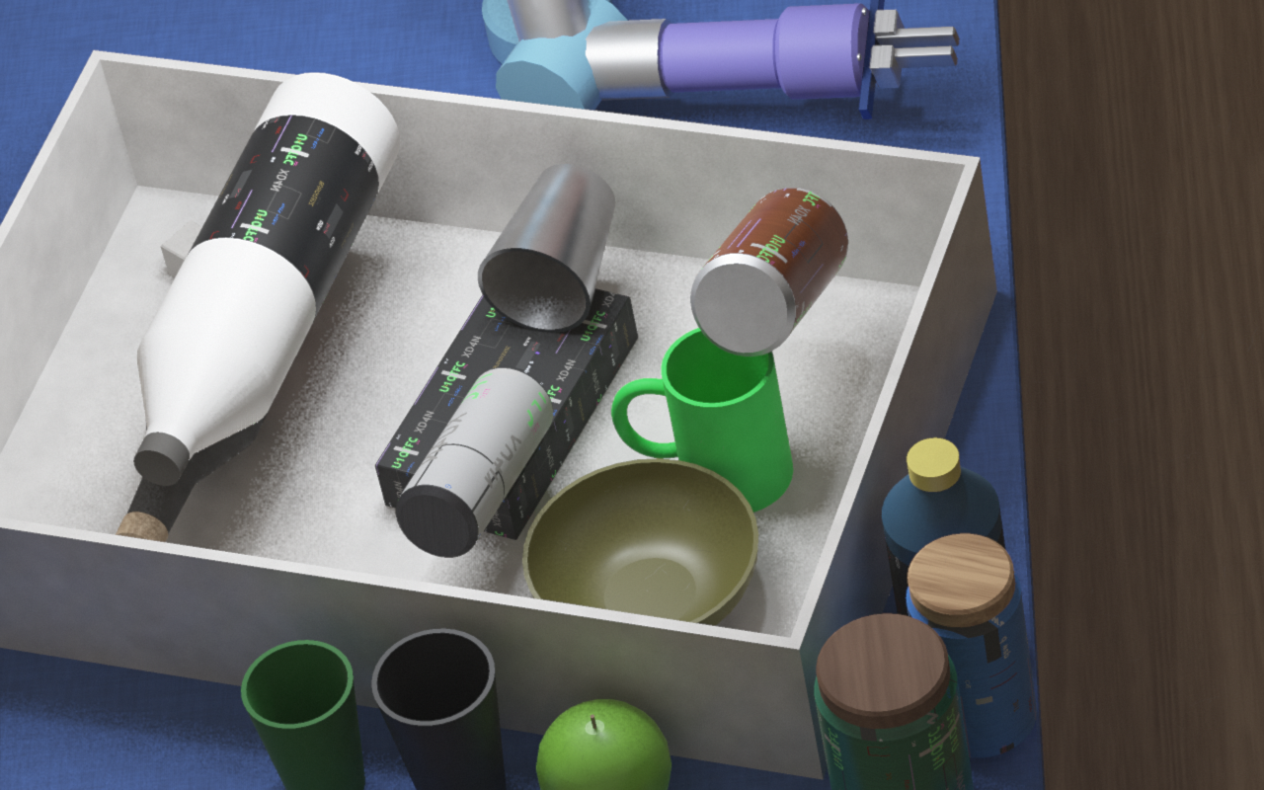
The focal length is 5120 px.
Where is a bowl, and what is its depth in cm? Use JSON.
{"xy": [645, 542], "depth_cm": 313.4}
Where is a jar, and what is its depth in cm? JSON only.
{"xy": [891, 708], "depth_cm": 285.1}
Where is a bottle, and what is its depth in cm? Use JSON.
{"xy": [261, 268], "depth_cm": 312.6}
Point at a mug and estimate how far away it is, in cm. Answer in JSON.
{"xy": [718, 417], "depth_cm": 308.0}
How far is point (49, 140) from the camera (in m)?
3.290
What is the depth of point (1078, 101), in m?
4.542
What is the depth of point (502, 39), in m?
3.426
